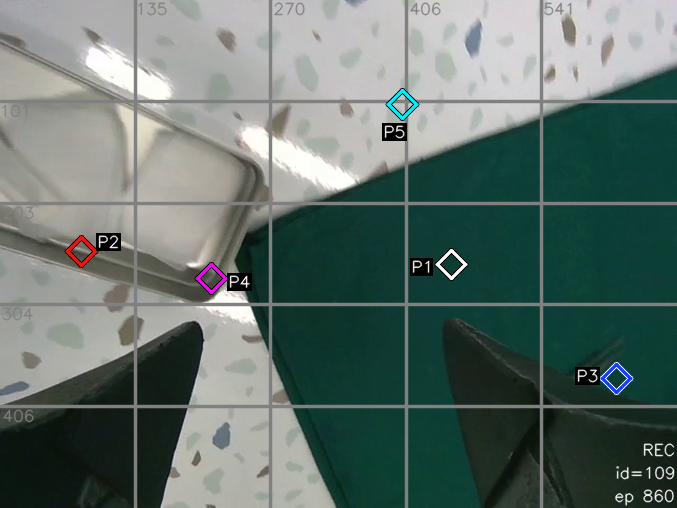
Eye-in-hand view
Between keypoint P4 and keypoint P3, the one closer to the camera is keypoint P4.
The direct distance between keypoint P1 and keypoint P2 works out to 9.7 inches.
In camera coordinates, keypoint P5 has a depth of 10.7 inches.
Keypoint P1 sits 12.6 inches from the camera.
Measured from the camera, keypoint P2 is 9.0 inches away.
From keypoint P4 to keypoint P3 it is 17.1 inches.
